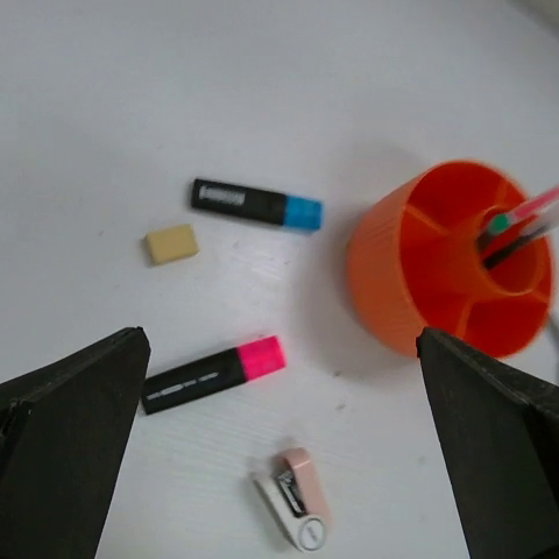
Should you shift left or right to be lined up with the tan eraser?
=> Left
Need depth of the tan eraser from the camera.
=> 32.5cm
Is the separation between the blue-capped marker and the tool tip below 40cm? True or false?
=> True
